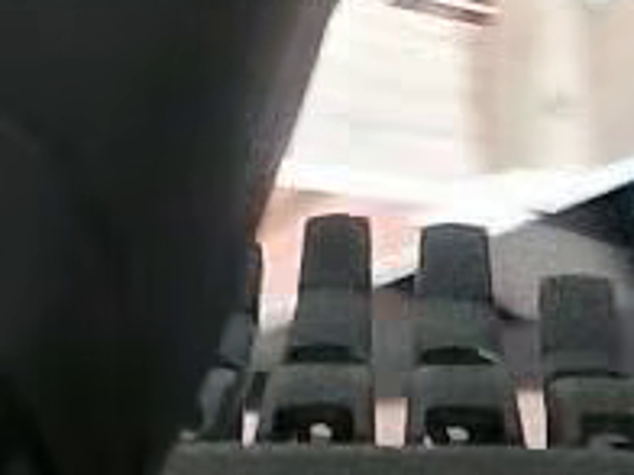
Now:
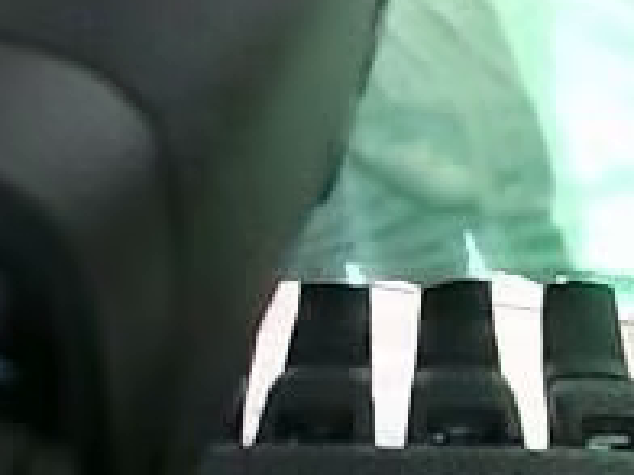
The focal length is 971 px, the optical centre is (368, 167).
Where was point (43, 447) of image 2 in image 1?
on the gripper
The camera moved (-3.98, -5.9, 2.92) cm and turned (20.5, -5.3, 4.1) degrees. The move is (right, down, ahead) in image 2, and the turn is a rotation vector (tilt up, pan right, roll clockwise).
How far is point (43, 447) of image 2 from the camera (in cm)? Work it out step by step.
In image 1: it moves with the camera, so can't triangulate
Depth by eye ~ 5.2 cm
